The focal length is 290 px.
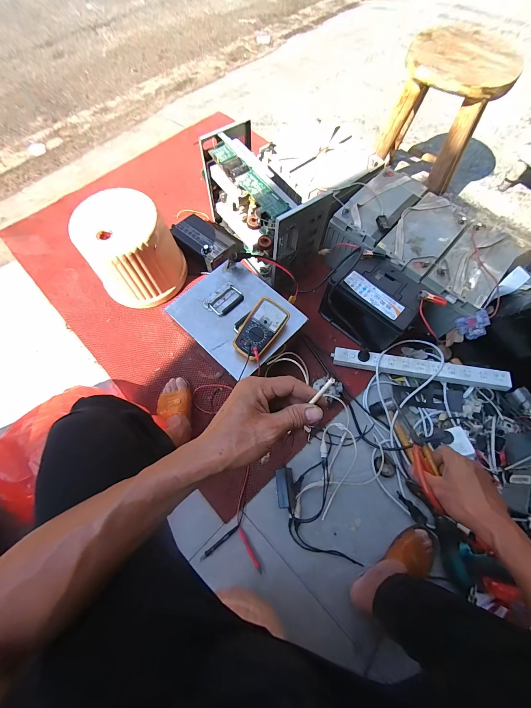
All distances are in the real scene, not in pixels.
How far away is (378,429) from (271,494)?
36.5cm

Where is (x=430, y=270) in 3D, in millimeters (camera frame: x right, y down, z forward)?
(481, -241, 833)

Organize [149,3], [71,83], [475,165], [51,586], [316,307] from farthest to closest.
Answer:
1. [149,3]
2. [71,83]
3. [475,165]
4. [316,307]
5. [51,586]

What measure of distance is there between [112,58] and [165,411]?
2062mm

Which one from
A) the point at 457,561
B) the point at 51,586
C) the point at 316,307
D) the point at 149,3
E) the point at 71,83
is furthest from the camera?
the point at 149,3

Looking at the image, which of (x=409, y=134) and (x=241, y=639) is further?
(x=409, y=134)

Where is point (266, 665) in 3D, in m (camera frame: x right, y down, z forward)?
(0.001, 0.384, 0.353)

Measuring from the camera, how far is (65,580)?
10.09 inches

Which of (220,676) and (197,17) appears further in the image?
(197,17)

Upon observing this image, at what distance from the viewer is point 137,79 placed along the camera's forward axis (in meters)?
1.568

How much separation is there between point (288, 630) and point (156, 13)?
3.026 meters

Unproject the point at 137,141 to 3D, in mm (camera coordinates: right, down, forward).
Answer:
(-624, -1038, 1400)

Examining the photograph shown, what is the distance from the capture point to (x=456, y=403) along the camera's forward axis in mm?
860

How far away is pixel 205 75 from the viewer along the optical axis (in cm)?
161.6

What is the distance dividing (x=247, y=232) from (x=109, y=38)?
1762mm

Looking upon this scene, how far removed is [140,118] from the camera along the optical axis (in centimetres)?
144.9

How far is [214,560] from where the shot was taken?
72.2cm

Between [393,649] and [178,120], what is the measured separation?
209.9cm

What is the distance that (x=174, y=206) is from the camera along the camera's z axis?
117.5 cm

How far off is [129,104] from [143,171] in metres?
0.592

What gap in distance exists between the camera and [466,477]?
41.1 centimetres

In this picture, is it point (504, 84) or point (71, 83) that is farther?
point (71, 83)

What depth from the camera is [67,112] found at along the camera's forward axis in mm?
1414
